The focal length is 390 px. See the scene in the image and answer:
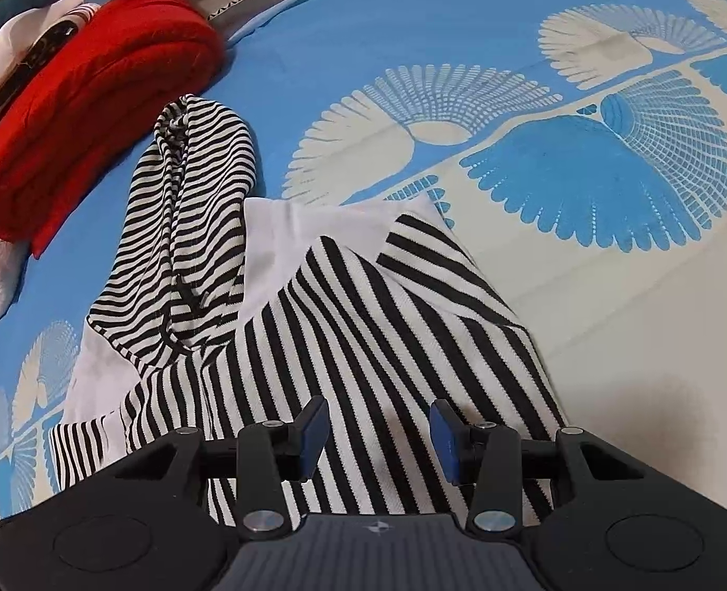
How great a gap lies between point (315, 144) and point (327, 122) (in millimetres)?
33

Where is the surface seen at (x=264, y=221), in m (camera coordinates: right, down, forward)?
(-0.084, -0.063, 0.322)

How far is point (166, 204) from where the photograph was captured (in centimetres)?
39.4

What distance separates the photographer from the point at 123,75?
18.25 inches

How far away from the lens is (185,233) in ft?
1.19

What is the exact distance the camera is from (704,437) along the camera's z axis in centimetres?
14.8

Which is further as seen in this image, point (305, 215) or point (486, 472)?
point (305, 215)

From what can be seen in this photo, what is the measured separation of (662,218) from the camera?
0.690ft

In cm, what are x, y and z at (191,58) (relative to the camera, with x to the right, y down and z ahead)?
(-28.5, -39.0, 51.5)

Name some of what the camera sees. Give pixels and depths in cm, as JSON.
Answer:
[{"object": "folded red knit", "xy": [95, 99], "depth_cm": 46.9}]

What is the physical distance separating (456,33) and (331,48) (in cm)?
17.4

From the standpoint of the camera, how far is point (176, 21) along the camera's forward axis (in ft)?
1.55

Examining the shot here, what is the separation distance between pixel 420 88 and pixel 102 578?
0.41 m

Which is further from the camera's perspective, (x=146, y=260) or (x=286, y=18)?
(x=286, y=18)

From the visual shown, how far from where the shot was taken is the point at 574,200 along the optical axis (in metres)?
0.24

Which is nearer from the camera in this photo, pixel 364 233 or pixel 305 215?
pixel 364 233

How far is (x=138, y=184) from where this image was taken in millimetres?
444

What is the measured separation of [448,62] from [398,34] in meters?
0.11
